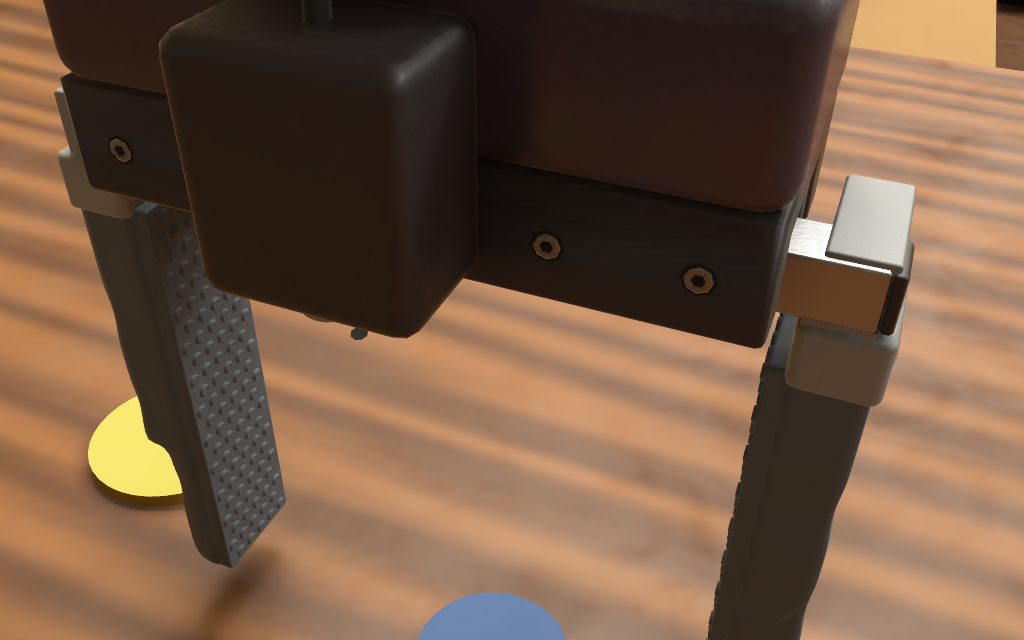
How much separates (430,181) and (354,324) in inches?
0.85

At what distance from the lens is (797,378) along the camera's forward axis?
138 mm

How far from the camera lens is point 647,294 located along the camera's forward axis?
0.13 m

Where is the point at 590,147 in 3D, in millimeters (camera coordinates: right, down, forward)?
(10, -21, 119)

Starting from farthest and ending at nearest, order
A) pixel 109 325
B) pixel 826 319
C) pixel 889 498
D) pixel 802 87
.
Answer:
pixel 109 325 → pixel 889 498 → pixel 826 319 → pixel 802 87

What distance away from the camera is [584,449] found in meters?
0.29

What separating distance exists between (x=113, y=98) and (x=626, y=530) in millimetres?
172

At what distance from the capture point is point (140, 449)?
279 millimetres

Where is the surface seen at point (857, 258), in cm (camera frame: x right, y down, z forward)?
(4.5, -0.8, 12.7)

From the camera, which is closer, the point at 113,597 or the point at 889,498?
the point at 113,597

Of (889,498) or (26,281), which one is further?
(26,281)

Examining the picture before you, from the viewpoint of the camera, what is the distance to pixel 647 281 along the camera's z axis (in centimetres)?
12.8

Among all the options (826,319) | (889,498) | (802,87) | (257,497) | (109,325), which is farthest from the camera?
(109,325)

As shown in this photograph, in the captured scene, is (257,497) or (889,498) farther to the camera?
(889,498)

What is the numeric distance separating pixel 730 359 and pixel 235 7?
237 millimetres

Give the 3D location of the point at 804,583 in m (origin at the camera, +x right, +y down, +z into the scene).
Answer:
(0.048, 0.044, 0.162)

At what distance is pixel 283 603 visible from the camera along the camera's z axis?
0.24 meters

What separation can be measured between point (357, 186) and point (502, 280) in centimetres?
3.3

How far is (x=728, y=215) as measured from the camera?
118 millimetres

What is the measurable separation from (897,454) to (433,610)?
5.67 inches

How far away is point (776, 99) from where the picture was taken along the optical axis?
10.7cm

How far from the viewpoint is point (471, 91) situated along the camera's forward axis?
4.65 inches

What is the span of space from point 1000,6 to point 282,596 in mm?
3179
